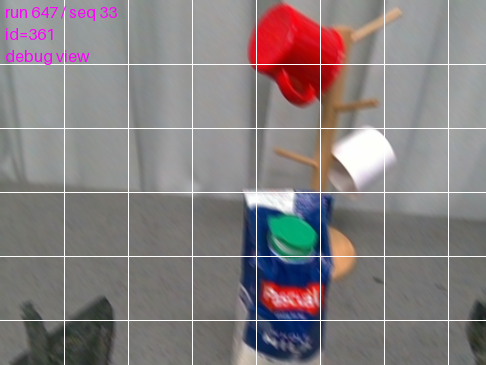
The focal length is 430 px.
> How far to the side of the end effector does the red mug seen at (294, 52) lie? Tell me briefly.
From here, 33 millimetres to the right.
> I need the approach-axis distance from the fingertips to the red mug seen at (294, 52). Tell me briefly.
347 millimetres ahead.
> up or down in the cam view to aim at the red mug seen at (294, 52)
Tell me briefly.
Up.
